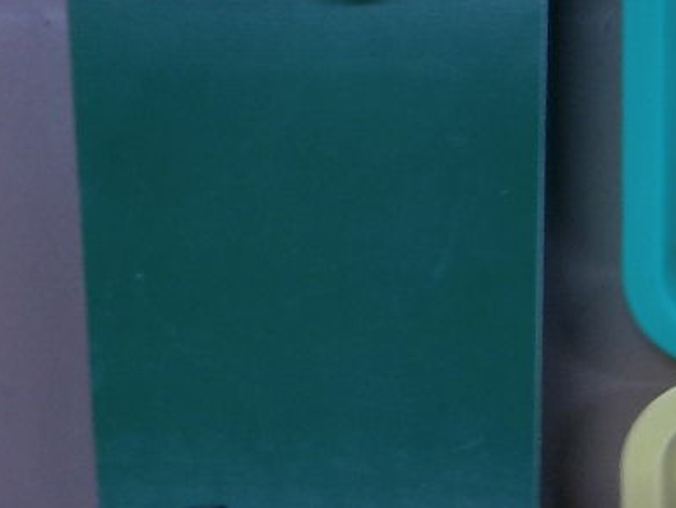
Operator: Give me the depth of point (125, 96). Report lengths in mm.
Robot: Estimated at 258 mm.
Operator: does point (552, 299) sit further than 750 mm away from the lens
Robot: no
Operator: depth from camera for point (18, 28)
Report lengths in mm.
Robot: Roughly 338 mm from the viewpoint.
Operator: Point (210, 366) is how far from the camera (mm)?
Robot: Point (210, 366) sits about 269 mm away.
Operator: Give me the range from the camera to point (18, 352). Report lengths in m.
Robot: I'd estimate 0.364 m.
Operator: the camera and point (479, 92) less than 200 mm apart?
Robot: no
